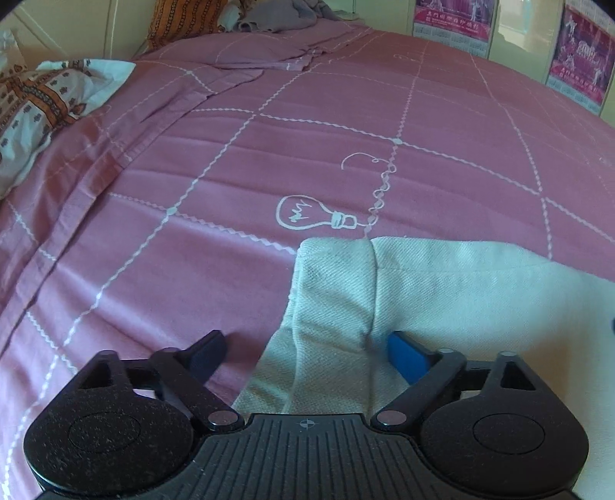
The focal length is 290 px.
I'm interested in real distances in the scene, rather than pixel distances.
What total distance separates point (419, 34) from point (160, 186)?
1.54 meters

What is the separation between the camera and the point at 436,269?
0.15 metres

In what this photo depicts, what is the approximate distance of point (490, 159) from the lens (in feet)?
0.78

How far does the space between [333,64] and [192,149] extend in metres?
0.31

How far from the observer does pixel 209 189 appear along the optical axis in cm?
23.3

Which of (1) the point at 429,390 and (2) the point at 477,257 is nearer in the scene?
(1) the point at 429,390

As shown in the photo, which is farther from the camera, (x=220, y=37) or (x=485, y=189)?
(x=220, y=37)

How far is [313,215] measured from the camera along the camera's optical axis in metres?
0.21

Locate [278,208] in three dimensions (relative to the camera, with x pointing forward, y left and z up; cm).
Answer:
(21.5, 2.1, 4.4)

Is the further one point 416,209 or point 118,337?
point 416,209

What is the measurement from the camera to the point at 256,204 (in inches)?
8.62

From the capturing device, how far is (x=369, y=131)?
26.3 cm

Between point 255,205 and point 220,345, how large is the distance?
118 millimetres

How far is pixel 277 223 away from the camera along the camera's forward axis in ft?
0.68

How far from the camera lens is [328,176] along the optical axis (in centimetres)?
23.0

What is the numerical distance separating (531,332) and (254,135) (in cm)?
28.8

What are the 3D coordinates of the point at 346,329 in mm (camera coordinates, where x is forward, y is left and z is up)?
(133, -19, -29)

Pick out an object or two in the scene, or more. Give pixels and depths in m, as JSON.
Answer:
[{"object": "pink checked bedspread", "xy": [230, 162], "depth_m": 0.250}]
